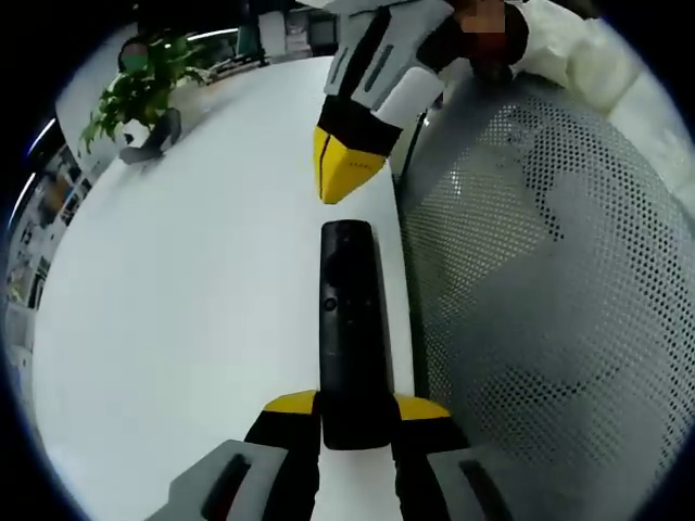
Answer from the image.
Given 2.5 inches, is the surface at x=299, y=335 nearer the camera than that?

No.

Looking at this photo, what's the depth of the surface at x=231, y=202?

200 millimetres.

